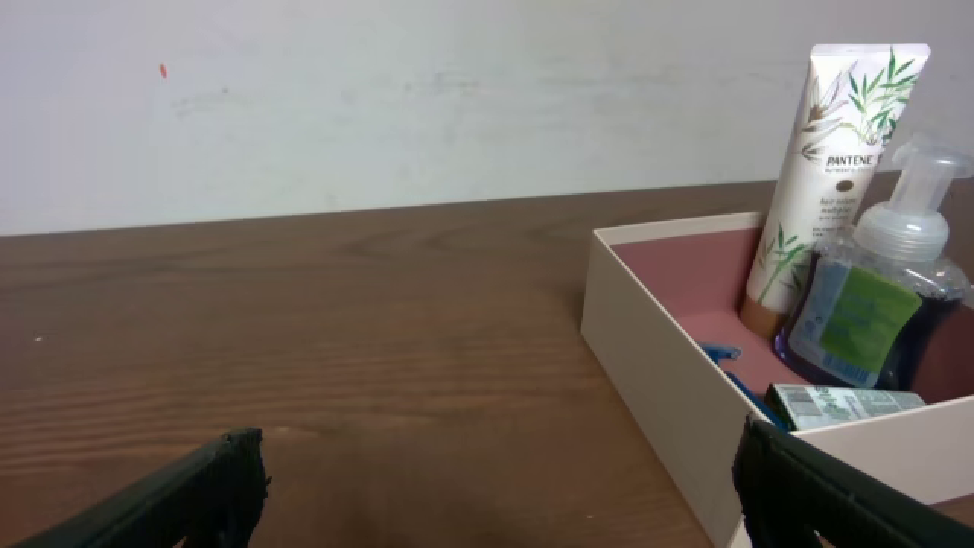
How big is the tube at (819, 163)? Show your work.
Real size ≈ 20.9 cm
Opposite edges: (745, 325), (874, 44)
Apparent size = √((874 - 745)² + (325 - 44)²) = 309 px
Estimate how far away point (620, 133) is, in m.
0.619
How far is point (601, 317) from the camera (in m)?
0.352
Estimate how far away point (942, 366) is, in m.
0.298
